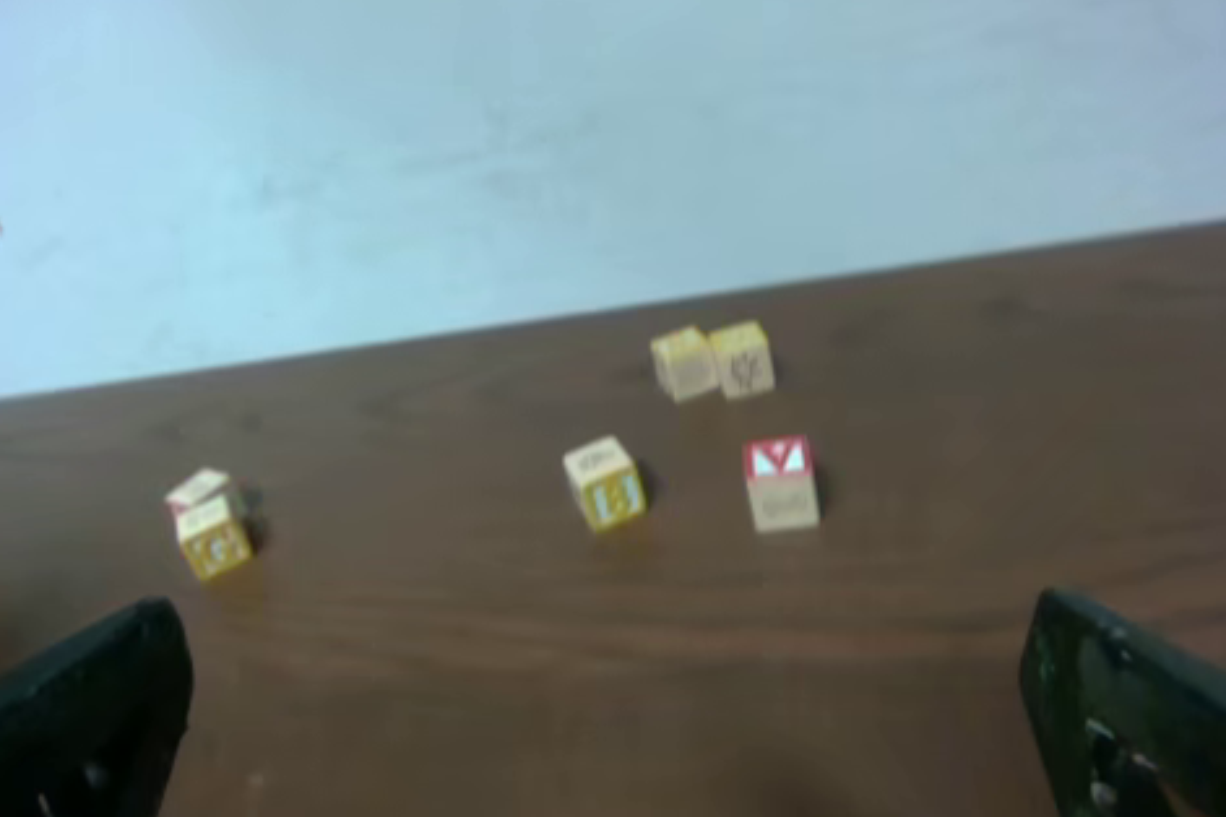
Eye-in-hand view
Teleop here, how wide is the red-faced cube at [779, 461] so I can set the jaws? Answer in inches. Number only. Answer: 1
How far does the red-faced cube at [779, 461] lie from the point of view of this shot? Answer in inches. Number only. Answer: 15
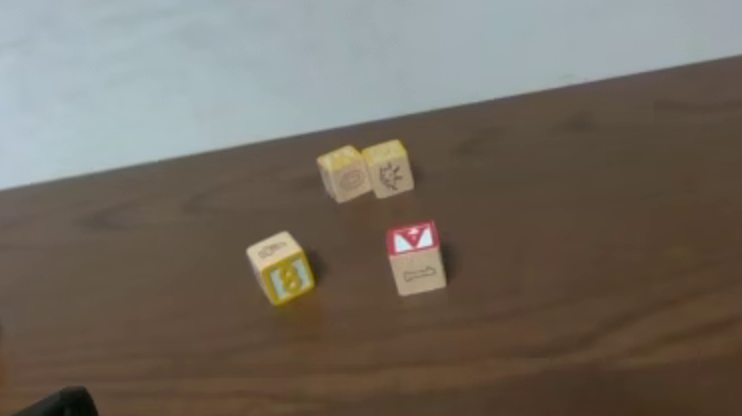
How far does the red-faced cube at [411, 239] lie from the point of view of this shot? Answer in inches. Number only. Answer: 15
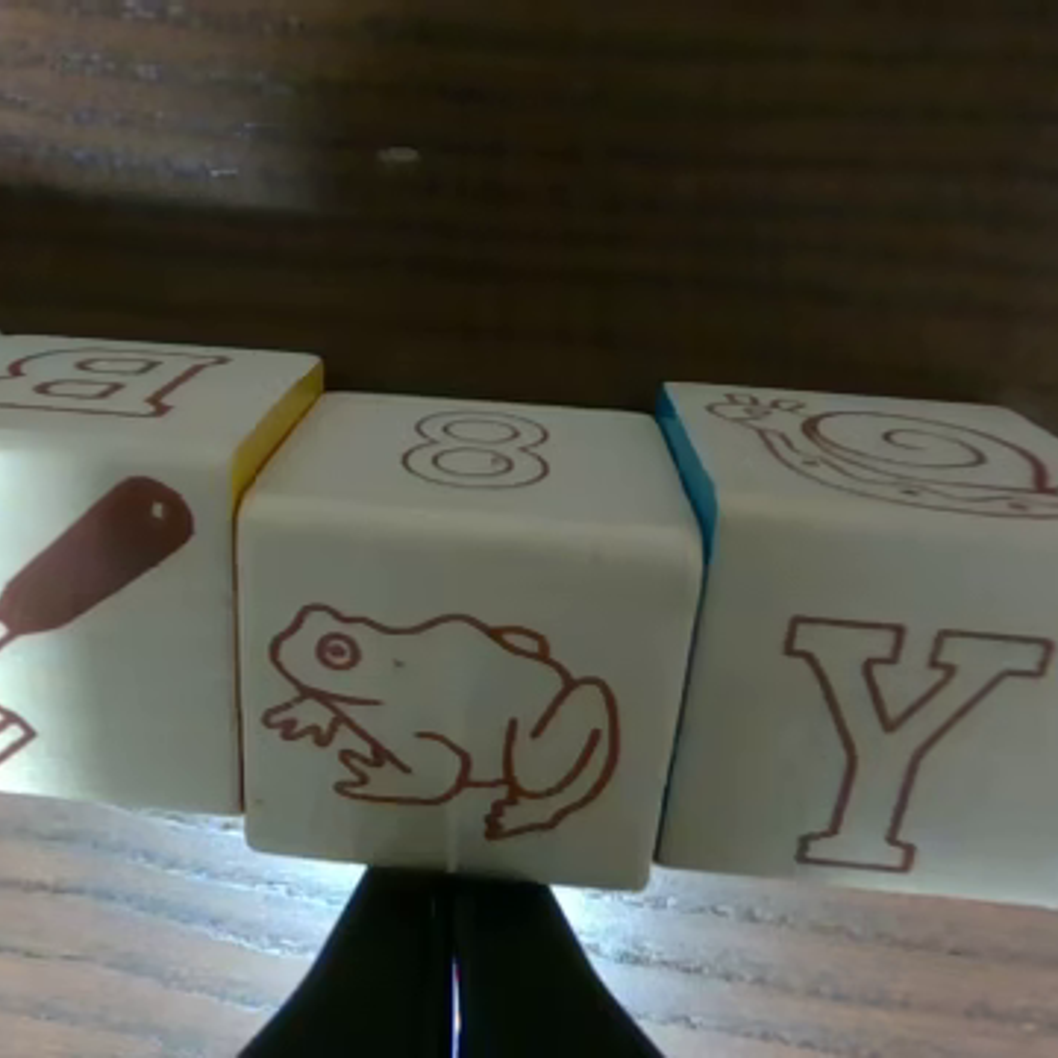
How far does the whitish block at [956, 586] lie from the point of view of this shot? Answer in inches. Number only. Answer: 2
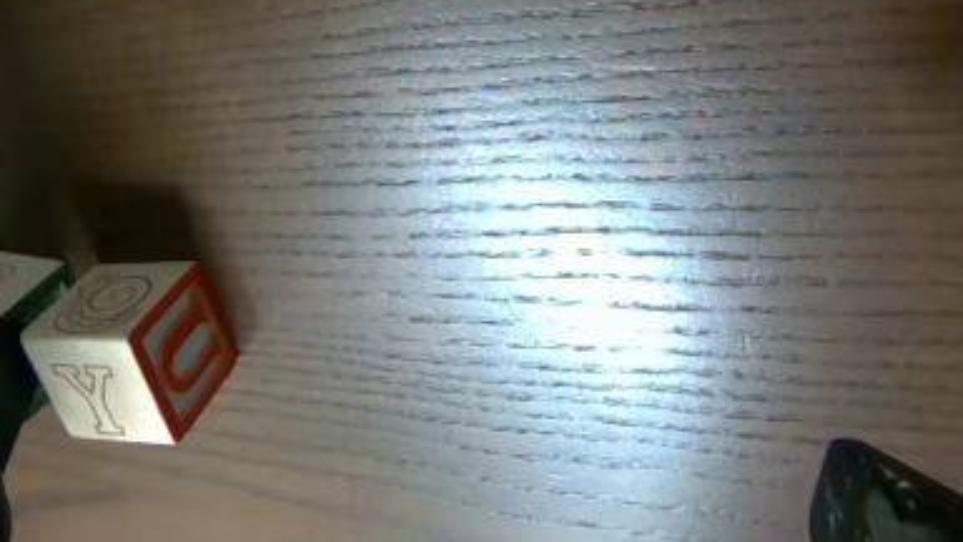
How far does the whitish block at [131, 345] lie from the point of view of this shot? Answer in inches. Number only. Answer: 6
